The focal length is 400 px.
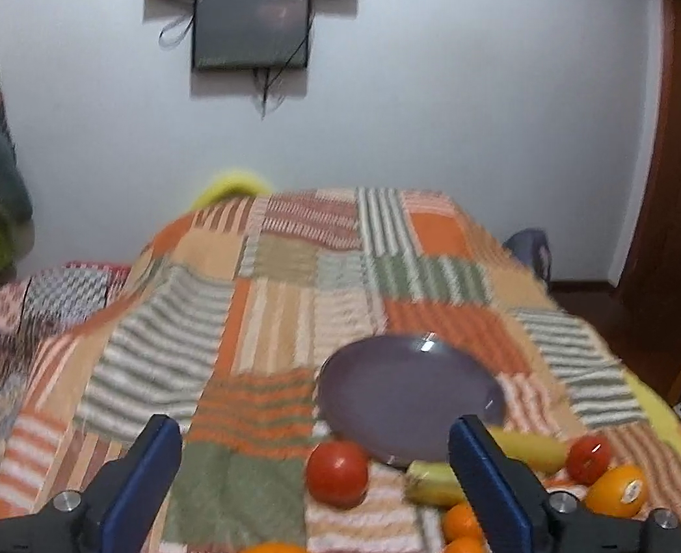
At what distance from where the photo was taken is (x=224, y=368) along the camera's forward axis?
1.402ft

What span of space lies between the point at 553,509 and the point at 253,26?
1435mm

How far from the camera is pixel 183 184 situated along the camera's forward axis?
1399mm

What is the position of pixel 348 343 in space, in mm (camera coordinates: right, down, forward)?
(10, 81, 478)

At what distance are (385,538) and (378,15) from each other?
5.117 feet

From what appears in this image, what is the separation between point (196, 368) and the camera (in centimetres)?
41.6

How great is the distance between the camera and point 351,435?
331mm

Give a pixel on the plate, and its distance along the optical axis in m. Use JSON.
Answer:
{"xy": [361, 407], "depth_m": 0.376}

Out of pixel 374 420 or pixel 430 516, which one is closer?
pixel 430 516

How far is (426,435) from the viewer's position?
1.140 ft

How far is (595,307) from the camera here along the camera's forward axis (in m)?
1.92

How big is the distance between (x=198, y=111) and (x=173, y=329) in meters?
1.12

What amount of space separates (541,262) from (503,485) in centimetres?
169.8

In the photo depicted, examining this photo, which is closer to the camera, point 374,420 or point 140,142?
point 374,420

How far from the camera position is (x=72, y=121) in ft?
3.86

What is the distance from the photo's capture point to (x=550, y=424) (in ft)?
1.22

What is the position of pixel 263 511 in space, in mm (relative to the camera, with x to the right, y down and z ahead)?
(-55, 173, 255)

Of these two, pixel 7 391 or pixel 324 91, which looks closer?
pixel 7 391
